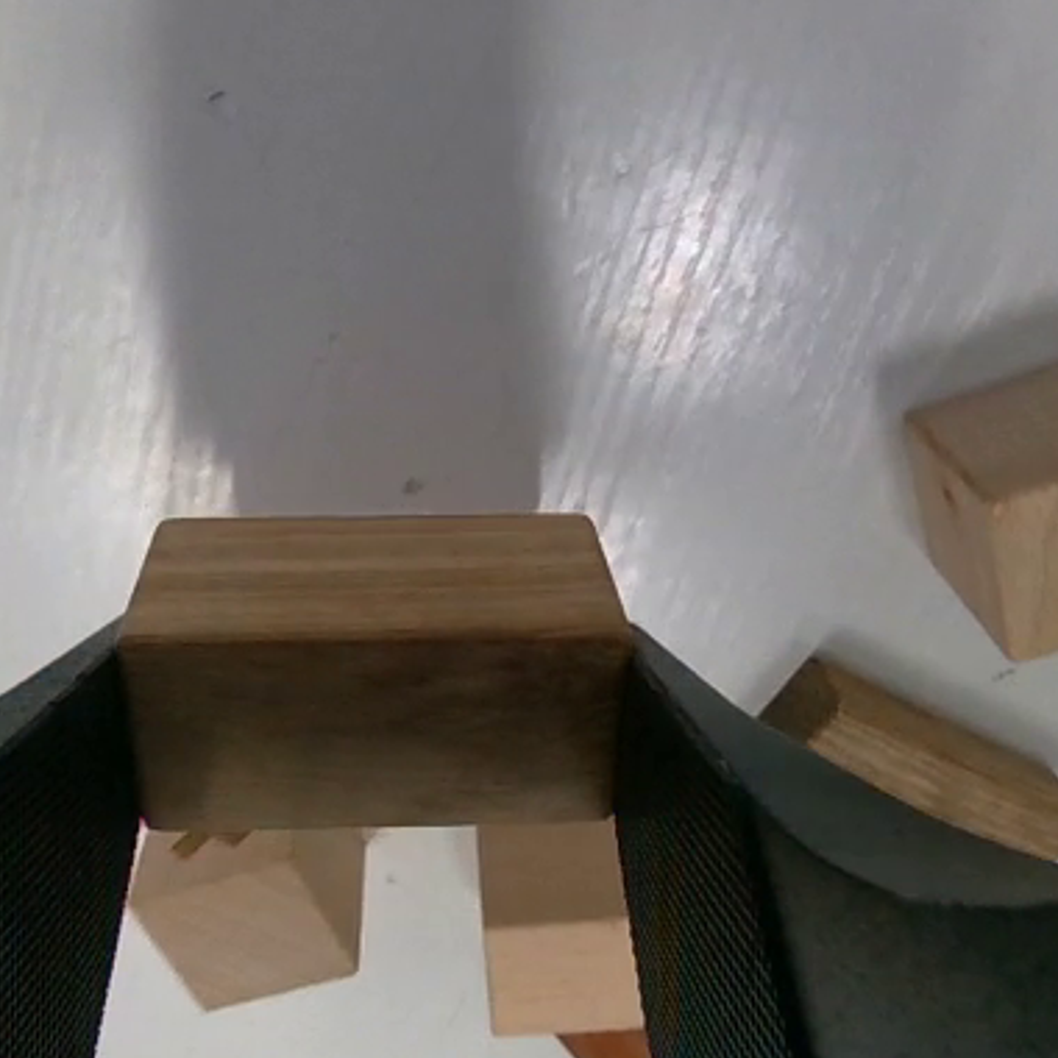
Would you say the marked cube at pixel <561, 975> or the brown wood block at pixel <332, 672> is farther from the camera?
marked cube
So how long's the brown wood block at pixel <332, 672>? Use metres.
0.058
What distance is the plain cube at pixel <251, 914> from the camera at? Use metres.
0.180
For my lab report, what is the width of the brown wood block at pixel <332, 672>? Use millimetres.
39
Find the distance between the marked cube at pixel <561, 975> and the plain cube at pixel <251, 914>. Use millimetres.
55
